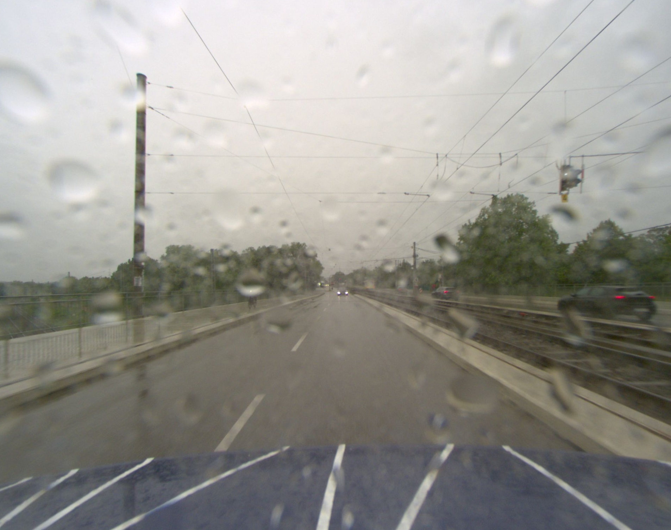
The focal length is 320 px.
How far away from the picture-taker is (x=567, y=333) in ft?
29.6

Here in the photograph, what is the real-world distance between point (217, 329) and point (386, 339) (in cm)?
608

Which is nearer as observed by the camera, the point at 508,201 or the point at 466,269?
the point at 508,201

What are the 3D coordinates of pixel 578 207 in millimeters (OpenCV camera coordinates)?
(10725, -2498, 14030)

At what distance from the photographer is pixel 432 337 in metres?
8.48

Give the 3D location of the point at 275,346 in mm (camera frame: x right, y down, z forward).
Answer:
(-1635, 2268, 8754)

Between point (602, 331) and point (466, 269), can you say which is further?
point (466, 269)

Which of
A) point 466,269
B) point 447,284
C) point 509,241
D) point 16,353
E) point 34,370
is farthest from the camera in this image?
point 447,284

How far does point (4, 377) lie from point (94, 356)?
63.9 inches

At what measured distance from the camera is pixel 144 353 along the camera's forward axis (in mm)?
7496

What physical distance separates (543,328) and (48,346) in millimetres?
14386

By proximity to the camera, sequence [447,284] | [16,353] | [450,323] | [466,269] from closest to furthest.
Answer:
1. [16,353]
2. [450,323]
3. [466,269]
4. [447,284]

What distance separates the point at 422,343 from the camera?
8279mm

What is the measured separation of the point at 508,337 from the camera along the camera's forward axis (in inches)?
361

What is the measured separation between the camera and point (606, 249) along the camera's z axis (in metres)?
48.2

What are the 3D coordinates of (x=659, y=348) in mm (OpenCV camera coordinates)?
(7680, 1999, 7300)

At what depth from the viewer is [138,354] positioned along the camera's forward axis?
24.6 ft

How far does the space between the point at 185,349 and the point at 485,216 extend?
47395 millimetres

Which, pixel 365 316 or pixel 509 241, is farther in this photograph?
pixel 509 241

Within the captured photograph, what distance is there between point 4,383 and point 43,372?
0.62 meters

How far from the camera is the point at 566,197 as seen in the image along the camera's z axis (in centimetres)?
1437

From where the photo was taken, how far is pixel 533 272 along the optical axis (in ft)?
134

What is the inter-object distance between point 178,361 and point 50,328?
594 centimetres
